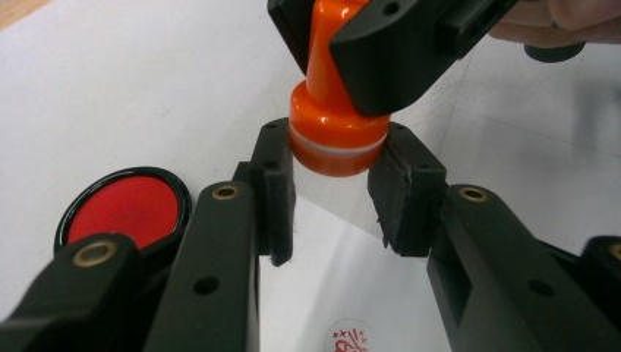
In terms of depth, which comes first from the camera: the surface at (473, 235) or the orange stamp at (333, 123)?
the surface at (473, 235)
The surface at (390, 100) to the surface at (482, 137), how far? (Unit: centimetres) Round it.
around 15 centimeters
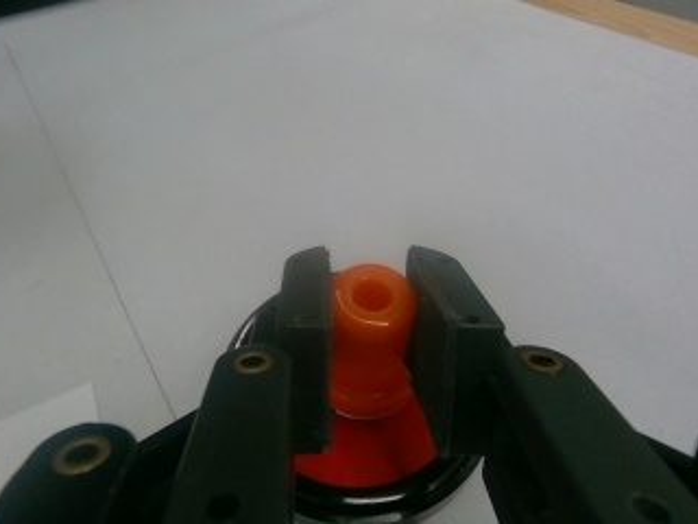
In terms of depth, which comes first from the camera: the surface at (614, 376) or the surface at (184, 90)?
the surface at (614, 376)
The surface at (184, 90) to the orange nozzle at (369, 335), how far? (Unit: centimetres) Round it.
around 21 centimeters
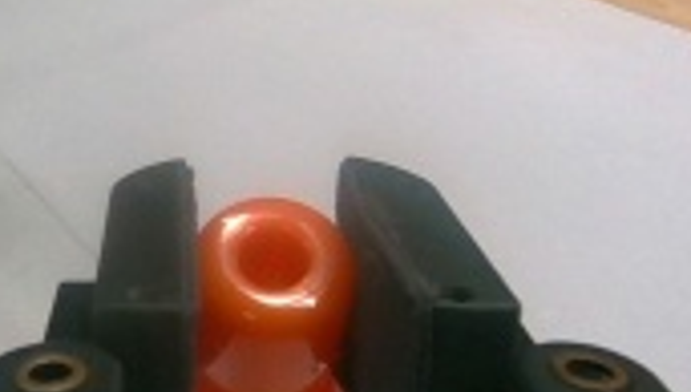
In terms of depth, which comes first from the camera: the orange bottle at (268, 325) or the surface at (527, 196)?
the orange bottle at (268, 325)
The orange bottle at (268, 325) to the surface at (410, 288), how far? (Unit: centimetres) Round it.
around 2 centimeters
